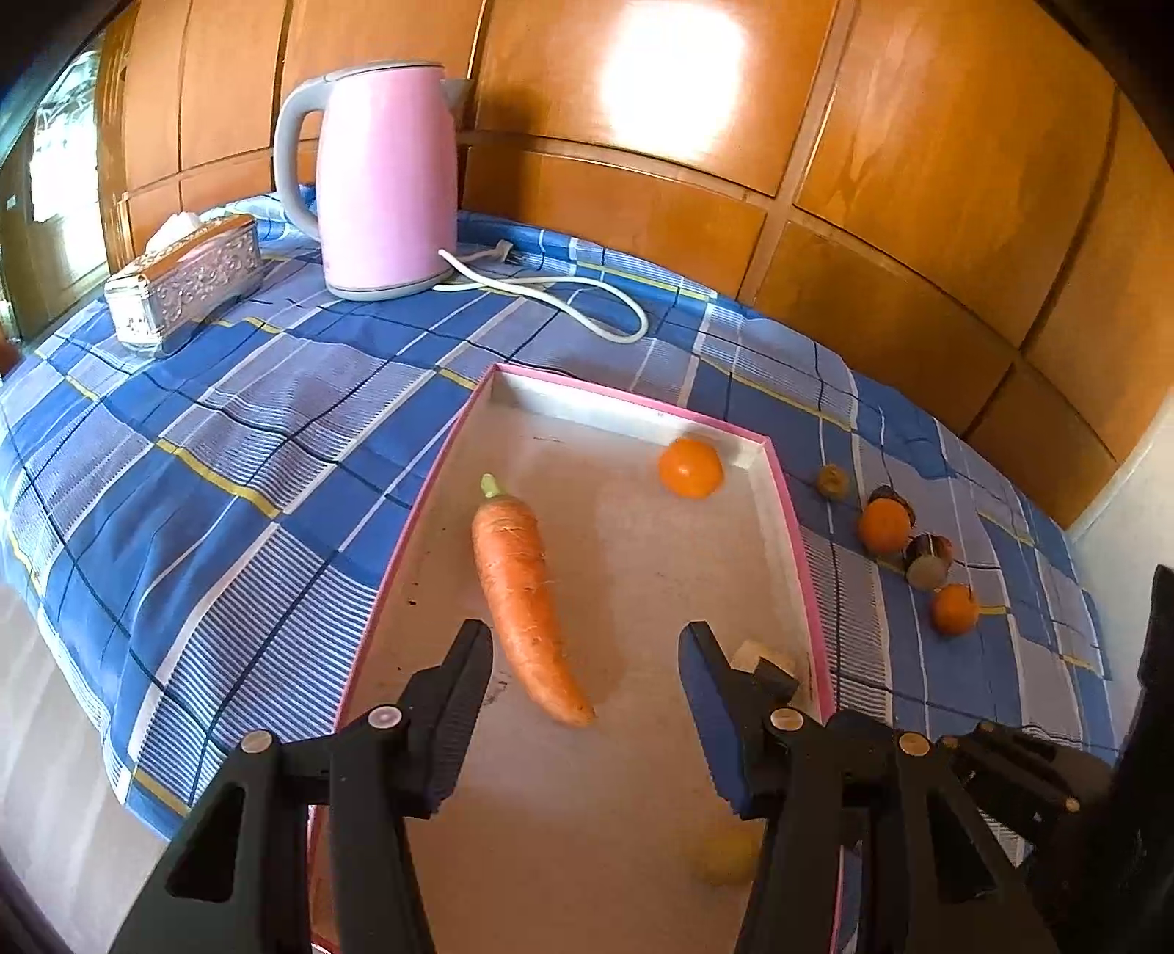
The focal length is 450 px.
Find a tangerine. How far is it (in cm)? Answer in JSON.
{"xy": [690, 468], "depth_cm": 24.6}
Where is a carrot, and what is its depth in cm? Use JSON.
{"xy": [525, 595], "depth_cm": 16.9}
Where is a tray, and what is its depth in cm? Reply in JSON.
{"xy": [412, 529], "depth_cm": 17.5}
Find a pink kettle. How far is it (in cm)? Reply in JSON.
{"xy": [386, 177], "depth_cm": 28.0}
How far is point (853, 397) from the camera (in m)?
0.39
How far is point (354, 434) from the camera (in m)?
0.24
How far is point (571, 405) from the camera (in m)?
0.28
